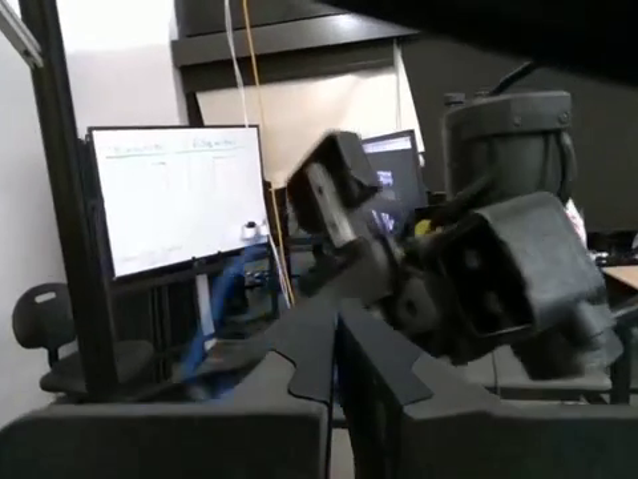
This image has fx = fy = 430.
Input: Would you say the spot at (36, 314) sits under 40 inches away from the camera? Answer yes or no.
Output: no
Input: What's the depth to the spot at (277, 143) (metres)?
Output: Maybe 3.268 metres.
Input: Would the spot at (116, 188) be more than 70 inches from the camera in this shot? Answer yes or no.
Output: yes
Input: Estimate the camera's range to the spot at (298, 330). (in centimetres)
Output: I'd estimate 8.3 centimetres.
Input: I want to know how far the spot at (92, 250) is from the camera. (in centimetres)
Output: Its depth is about 56.6 centimetres.
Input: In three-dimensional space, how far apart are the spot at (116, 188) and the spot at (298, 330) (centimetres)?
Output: Looks like 267.0 centimetres.
